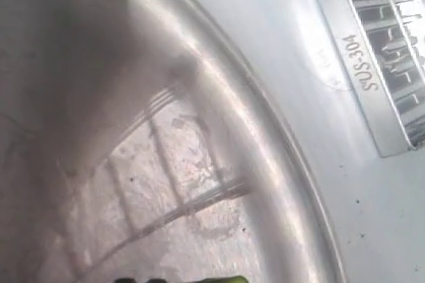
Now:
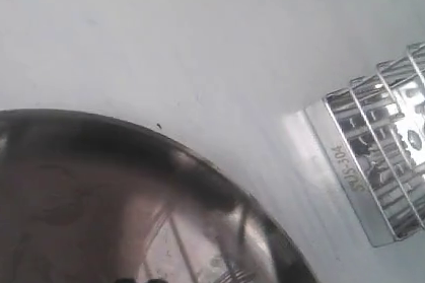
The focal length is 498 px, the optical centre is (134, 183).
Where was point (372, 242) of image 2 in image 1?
[381, 152]
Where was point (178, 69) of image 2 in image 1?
out of view
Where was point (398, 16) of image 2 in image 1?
out of view
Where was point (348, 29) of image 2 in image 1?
out of view
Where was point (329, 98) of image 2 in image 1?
out of view
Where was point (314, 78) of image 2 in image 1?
out of view
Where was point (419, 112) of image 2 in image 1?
out of view
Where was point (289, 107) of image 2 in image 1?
out of view
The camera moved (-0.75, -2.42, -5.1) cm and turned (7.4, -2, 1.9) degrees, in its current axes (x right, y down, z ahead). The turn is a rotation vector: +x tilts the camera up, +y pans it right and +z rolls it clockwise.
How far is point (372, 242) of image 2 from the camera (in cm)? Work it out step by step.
Match in image 1: (381, 152)
Lens distortion: small
With the camera's turn undone = (381, 152) rotated by (-7.4, 2, -1.9) degrees = (403, 208)
Shift in y = 208 - 242 = -34 px
Pixels from centre = 208 - 183 = 25 px
Depth = (focal length × move down - pixels from centre × move ahead) / shift = (498 × (-2.42) - 25 × (-5.1)) / (-34) = (-1205.16 - (-127.5)) / (-34) = -1077.66 / (-34) = 31.7 cm
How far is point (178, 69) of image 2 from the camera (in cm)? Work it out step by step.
Match in image 1: out of view, so can't triangulate
Depth ≈ 28.1 cm
